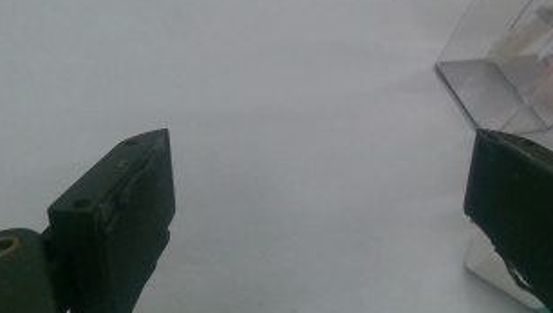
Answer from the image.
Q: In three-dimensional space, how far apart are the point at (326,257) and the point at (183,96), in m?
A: about 0.10 m
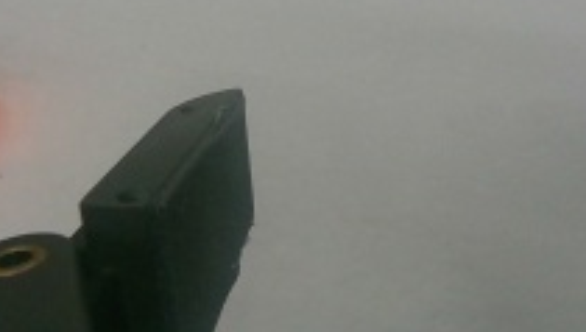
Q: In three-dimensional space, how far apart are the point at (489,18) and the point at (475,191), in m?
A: about 0.06 m
